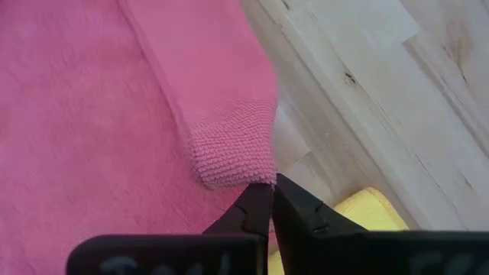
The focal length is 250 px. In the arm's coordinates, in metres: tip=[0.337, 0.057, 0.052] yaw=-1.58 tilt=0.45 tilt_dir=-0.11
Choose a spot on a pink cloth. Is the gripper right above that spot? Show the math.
Pink cloth: at (95, 179)
Going straight down, the gripper lands at: (257, 174)
Error right in the picture ≈ -0.104 m
Error up in the picture ≈ -0.003 m
Picture right, in the arm's axes = (cos(yaw), sin(yaw)) = (cos(-1.58), sin(-1.58)) = (-0.009, -1.000)
Picture up, in the arm's axes = (-sin(yaw), cos(yaw)) = (1.000, -0.009)
Move = error right × picture right + error up × picture up = -0.104 × (-0.009, -1.000) + (-0.003) × (1.000, -0.009) = (-0.002, 0.104) m
Goal = tip + move = (0.337, 0.057) + (-0.002, 0.104) = (0.335, 0.161) m
Distance to move = √((-0.002)² + 0.104²) = 0.104 m
Lined up (within 0.02 m)? 0.104 ≥ 0.02, so no
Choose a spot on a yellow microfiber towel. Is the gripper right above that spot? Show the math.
Yellow microfiber towel: at (367, 208)
Going straight down, the gripper lands at: (257, 174)
Error right in the picture ≈ 0.074 m
Error up in the picture ≈ -0.023 m
Picture right, in the arm's axes = (cos(yaw), sin(yaw)) = (cos(-1.58), sin(-1.58)) = (-0.009, -1.000)
Picture up, in the arm's axes = (-sin(yaw), cos(yaw)) = (1.000, -0.009)
Move = error right × picture right + error up × picture up = 0.074 × (-0.009, -1.000) + (-0.023) × (1.000, -0.009) = (-0.024, -0.074) m
Goal = tip + move = (0.337, 0.057) + (-0.024, -0.074) = (0.313, -0.017) m
Distance to move = √((-0.024)² + (-0.074)²) = 0.078 m
Lined up (within 0.02 m)? 0.078 ≥ 0.02, so no
